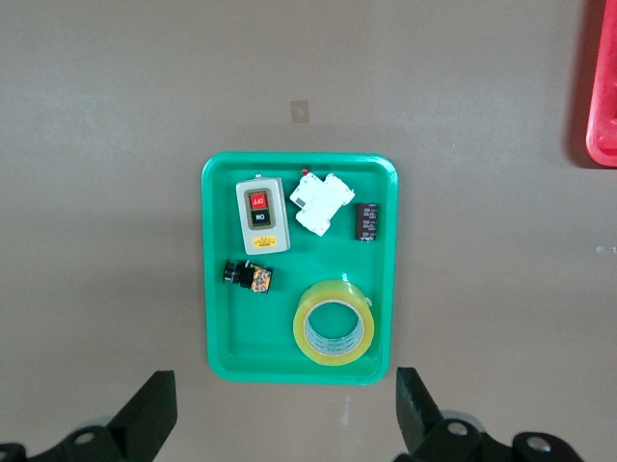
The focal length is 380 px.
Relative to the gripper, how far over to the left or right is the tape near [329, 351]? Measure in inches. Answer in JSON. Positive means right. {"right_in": 1.4}
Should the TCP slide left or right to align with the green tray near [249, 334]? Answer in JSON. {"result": "left"}
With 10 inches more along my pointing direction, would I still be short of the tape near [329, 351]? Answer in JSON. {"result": true}
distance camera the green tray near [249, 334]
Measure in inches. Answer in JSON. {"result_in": 22.3}
